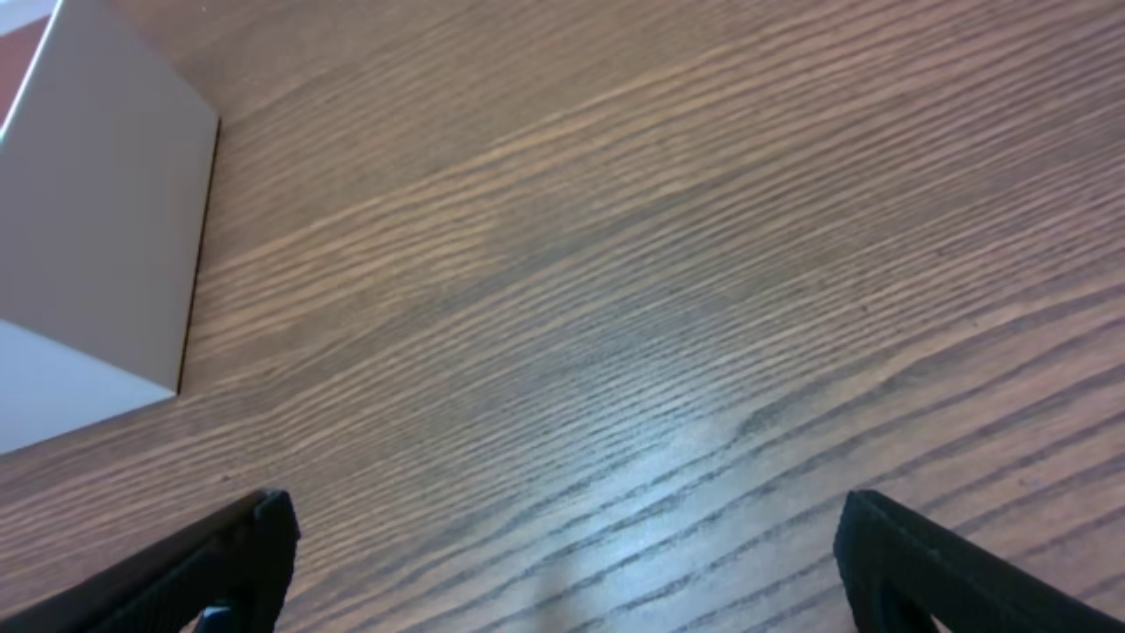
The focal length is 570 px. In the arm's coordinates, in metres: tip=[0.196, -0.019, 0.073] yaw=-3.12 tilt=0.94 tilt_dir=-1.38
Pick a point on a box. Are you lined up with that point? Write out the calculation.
Box: pixel (111, 125)
Where the gripper would land if it went straight down: (625, 566)
Gap right in the image ≈ -0.215 m
Gap up in the image ≈ 0.180 m
Image right, in the arm's axes = (cos(yaw), sin(yaw)) = (cos(-3.12), sin(-3.12)) = (-1.000, -0.022)
Image up, in the arm's axes = (-sin(yaw), cos(yaw)) = (0.022, -1.000)
Move = gap right × image right + gap up × image up = -0.215 × (-1.000, -0.022) + 0.180 × (0.022, -1.000) = (0.219, -0.175) m
New position = tip + move = (0.196, -0.019) + (0.219, -0.175) = (0.415, -0.194) m
Length of the move = √(0.219² + (-0.175)²) = 0.280 m
Lined up (within 0.02 m)? 0.280 ≥ 0.02, so no
